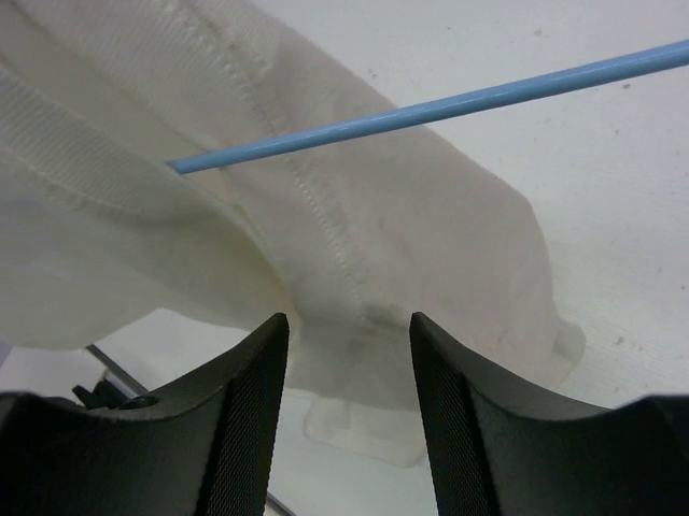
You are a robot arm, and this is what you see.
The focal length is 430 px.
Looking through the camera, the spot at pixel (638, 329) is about 33.0 centimeters away.
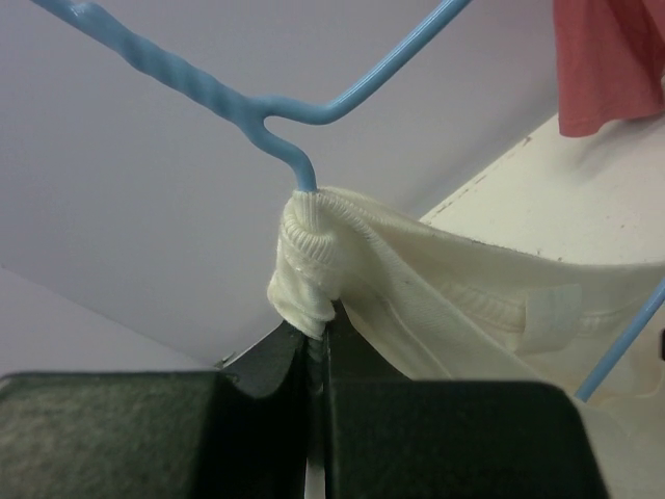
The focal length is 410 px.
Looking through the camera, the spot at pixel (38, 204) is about 55.6 centimeters away.
